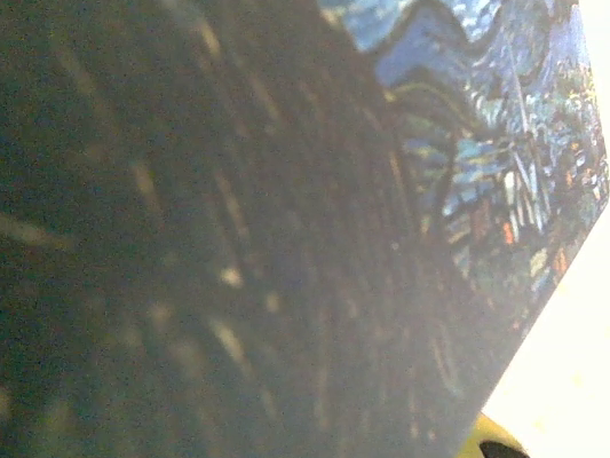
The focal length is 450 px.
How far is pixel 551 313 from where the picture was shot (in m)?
0.732

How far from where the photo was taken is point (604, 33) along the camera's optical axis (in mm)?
507

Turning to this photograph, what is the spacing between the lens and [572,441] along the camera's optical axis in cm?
66.0

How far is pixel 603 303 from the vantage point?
720 mm

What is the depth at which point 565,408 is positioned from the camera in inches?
26.68

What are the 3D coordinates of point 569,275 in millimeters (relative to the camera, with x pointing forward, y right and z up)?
(747, 453, -79)

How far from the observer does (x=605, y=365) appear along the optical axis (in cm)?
68.7

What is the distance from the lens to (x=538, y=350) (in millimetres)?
715

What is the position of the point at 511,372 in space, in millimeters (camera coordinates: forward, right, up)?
(713, 334, -233)

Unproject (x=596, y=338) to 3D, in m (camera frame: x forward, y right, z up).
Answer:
(0.704, 0.472, -0.177)

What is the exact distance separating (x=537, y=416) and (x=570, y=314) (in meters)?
0.175

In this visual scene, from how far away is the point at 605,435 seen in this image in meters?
0.654

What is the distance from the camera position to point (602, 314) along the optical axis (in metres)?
0.715
